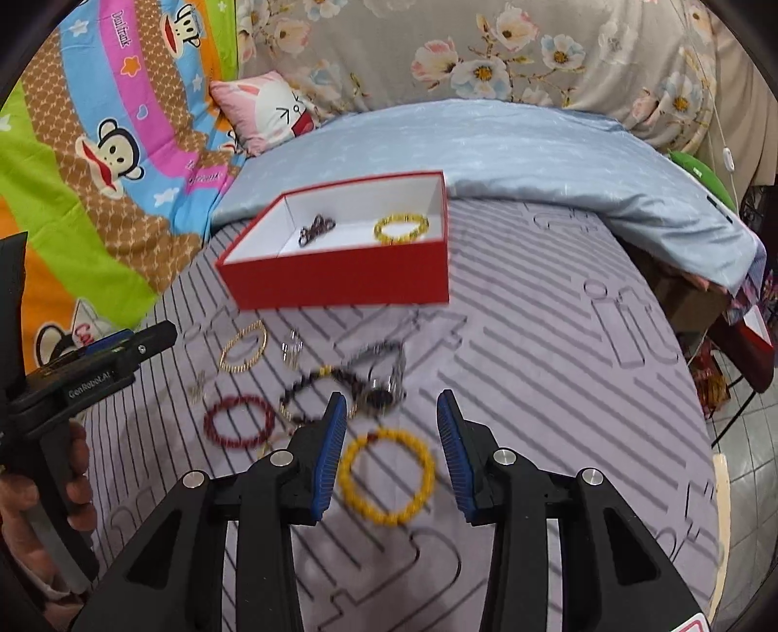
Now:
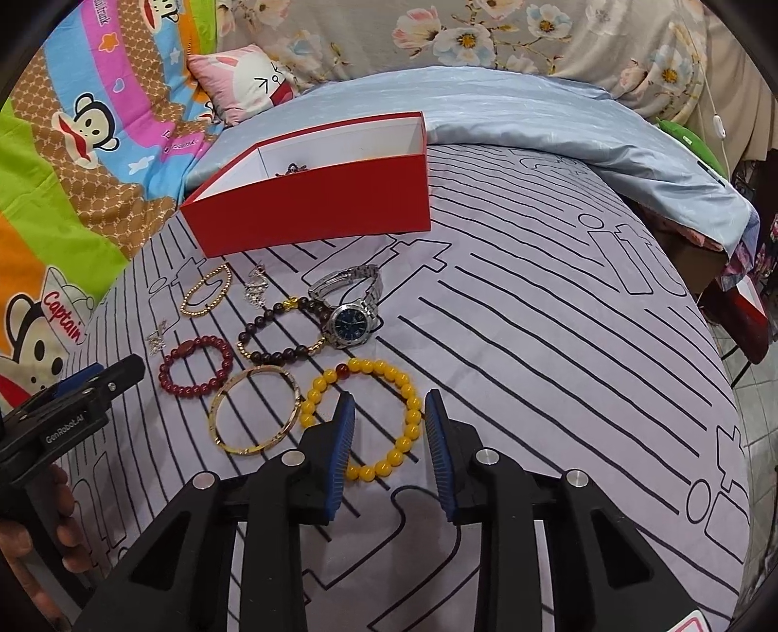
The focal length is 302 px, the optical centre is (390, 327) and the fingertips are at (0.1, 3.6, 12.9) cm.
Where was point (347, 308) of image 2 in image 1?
[376, 382]
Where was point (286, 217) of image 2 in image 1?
[317, 286]
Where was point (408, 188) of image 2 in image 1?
[428, 266]
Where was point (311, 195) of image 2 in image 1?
[340, 270]
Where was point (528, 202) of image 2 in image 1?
[538, 270]
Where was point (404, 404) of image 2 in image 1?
[422, 466]
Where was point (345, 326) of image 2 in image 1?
[374, 398]
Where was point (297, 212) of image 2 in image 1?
[328, 283]
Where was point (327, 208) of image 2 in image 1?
[355, 282]
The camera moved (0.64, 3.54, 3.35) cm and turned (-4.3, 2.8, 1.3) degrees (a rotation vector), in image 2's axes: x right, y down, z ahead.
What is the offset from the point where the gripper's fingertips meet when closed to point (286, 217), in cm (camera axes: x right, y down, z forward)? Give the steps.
Match in image 1: (317, 286)
Lens distortion: too large to triangulate
Depth ≈ 22.8 cm
Right of the camera ≈ -8.6 cm
Down from the camera ≈ -9.1 cm
From the fingertips = (right, down, depth) − fingertips = (-8.6, -9.1, 22.8) − (0.1, 3.6, 12.9) = (-8.7, -12.7, 9.9) cm
Between the fingers? no
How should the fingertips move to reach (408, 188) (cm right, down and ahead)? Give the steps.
Match in image 1: (428, 266)
Lens distortion: too large to triangulate
Depth ≈ 20.3 cm
Right of the camera ≈ 1.3 cm
Down from the camera ≈ -10.1 cm
From the fingertips = (right, down, depth) − fingertips = (1.3, -10.1, 20.3) − (0.1, 3.6, 12.9) = (1.2, -13.7, 7.4) cm
Between the fingers? no
